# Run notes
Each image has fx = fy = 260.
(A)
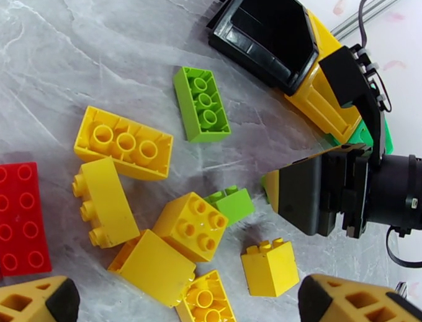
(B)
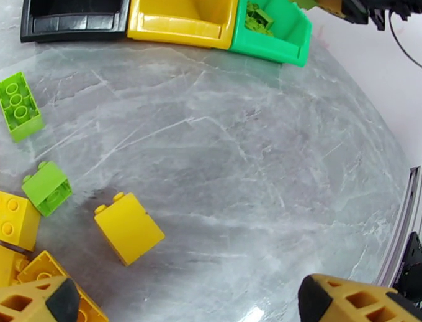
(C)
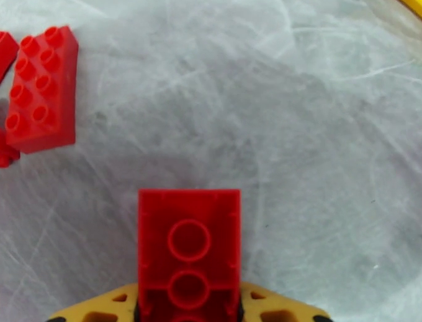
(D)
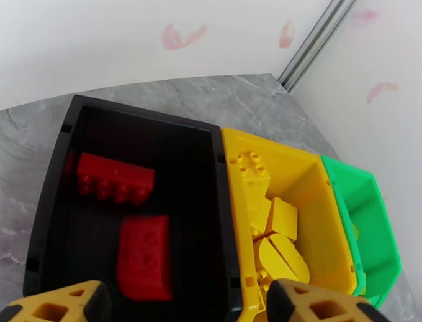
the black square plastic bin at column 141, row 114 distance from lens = 18.5 cm
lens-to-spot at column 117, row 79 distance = 29.5 cm
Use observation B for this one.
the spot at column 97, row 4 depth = 28.6 cm
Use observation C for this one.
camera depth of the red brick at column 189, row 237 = 7.8 cm
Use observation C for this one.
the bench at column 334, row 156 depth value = 12.2 cm
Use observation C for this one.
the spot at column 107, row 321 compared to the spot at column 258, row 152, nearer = the spot at column 107, row 321
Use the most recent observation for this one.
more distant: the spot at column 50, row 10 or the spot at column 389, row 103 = the spot at column 389, row 103
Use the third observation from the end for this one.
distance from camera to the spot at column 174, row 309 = 17.5 cm
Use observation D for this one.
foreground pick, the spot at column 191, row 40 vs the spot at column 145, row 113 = the spot at column 145, row 113
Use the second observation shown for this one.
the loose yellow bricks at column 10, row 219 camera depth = 12.5 cm
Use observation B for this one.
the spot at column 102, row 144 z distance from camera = 21.1 cm
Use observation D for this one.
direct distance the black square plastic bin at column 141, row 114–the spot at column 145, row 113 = 0.3 cm
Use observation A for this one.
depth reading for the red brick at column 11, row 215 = 10.6 cm
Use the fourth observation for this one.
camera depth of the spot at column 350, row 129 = 47.4 cm
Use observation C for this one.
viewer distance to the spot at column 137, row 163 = 11.3 cm
